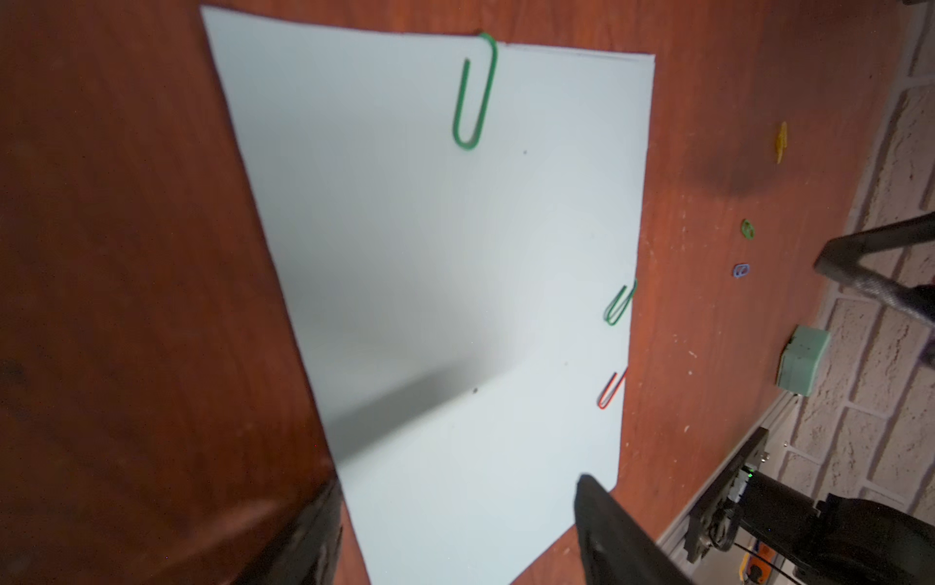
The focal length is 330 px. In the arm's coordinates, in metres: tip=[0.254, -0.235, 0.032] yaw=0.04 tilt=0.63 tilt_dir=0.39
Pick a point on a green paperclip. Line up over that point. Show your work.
Green paperclip: pixel (469, 145)
Where the gripper would land: (429, 448)
Offset right in the image ≈ 0.015 m
Offset up in the image ≈ 0.089 m
Image right, in the arm's axes = (cos(yaw), sin(yaw)) = (cos(0.04), sin(0.04)) = (0.999, 0.040)
Image up, in the arm's axes = (-sin(yaw), cos(yaw)) = (-0.040, 0.999)
Move = offset right · image right + offset up · image up = 0.015 · (0.999, 0.040) + 0.089 · (-0.040, 0.999) = (0.011, 0.090) m
Target = tip + move = (0.254, -0.235) + (0.011, 0.090) = (0.265, -0.145) m
Distance to move = √(0.011² + 0.090²) = 0.091 m
Lined up before the move (within 0.02 m)? 0.091 ≥ 0.02, so no
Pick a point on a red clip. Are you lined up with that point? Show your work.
Red clip: pixel (605, 399)
Where the gripper would land: (429, 448)
Offset right in the image ≈ 0.103 m
Offset up in the image ≈ -0.017 m, after correcting for the viewing angle (in raw pixels, the point is above the landing spot)
Image right, in the arm's axes = (cos(yaw), sin(yaw)) = (cos(0.04), sin(0.04)) = (0.999, 0.040)
Image up, in the arm's axes = (-sin(yaw), cos(yaw)) = (-0.040, 0.999)
Move = offset right · image right + offset up · image up = 0.103 · (0.999, 0.040) + (-0.017) · (-0.040, 0.999) = (0.104, -0.013) m
Target = tip + move = (0.254, -0.235) + (0.104, -0.013) = (0.358, -0.248) m
Distance to move = √(0.104² + (-0.013)²) = 0.105 m
Lined up (within 0.02 m)? 0.105 ≥ 0.02, so no
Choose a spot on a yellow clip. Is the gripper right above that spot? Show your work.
Yellow clip: pixel (784, 126)
Where the gripper would land: (429, 448)
Offset right in the image ≈ 0.272 m
Offset up in the image ≈ 0.122 m
Image right, in the arm's axes = (cos(yaw), sin(yaw)) = (cos(0.04), sin(0.04)) = (0.999, 0.040)
Image up, in the arm's axes = (-sin(yaw), cos(yaw)) = (-0.040, 0.999)
Move = offset right · image right + offset up · image up = 0.272 · (0.999, 0.040) + 0.122 · (-0.040, 0.999) = (0.267, 0.133) m
Target = tip + move = (0.254, -0.235) + (0.267, 0.133) = (0.521, -0.102) m
Distance to move = √(0.267² + 0.133²) = 0.298 m
Lined up (within 0.02 m)? 0.298 ≥ 0.02, so no
